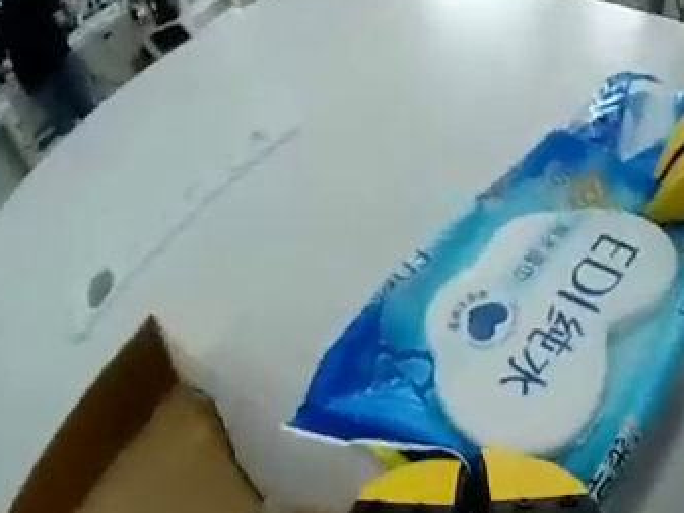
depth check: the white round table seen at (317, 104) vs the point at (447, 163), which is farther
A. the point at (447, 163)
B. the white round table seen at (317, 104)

B

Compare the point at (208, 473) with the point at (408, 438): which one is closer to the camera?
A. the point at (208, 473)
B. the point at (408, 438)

B

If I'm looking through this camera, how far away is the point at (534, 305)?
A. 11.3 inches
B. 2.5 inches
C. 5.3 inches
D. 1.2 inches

C

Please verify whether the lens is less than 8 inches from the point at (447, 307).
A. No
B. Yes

B

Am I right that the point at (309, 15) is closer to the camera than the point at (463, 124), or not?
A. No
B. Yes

A

